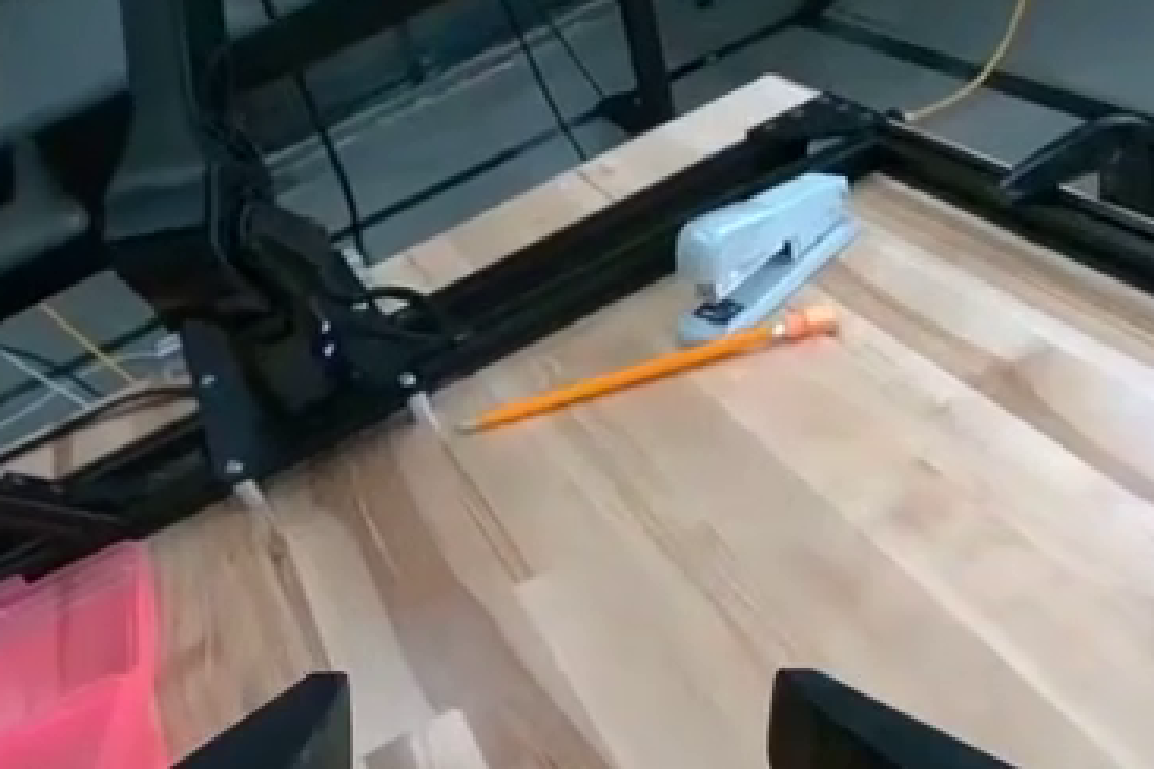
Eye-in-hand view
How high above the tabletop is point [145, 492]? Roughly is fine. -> It's 2 centimetres up.
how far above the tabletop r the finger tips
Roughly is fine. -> The tips are 23 centimetres up.
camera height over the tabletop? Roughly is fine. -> The camera is at 32 centimetres.
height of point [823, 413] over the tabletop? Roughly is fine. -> Its height is 0 centimetres.
